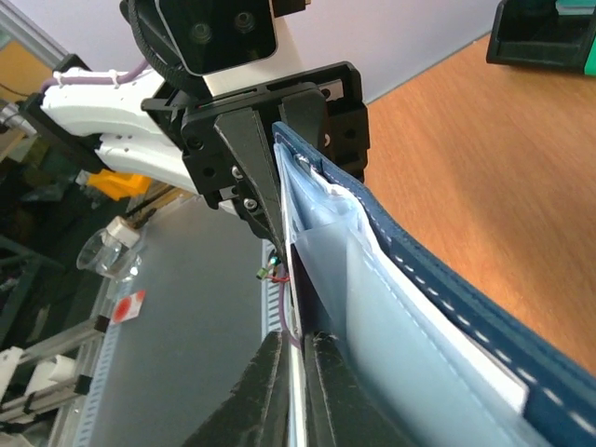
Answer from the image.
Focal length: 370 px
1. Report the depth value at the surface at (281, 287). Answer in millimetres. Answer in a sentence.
The camera is separated from the surface at (281, 287) by 491 millimeters.
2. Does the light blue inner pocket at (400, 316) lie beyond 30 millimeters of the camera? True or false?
true
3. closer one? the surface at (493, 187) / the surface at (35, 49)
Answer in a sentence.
Comparing the surface at (493, 187) with the surface at (35, 49), the nearer to the camera is the surface at (493, 187).
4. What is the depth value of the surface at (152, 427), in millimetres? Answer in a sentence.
Measured from the camera, the surface at (152, 427) is 496 millimeters away.
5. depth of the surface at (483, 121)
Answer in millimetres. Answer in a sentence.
The picture puts the surface at (483, 121) at a depth of 462 millimeters.
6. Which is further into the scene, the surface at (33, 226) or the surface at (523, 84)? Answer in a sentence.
Of the surface at (33, 226) and the surface at (523, 84), the one farther from the camera is the surface at (33, 226).
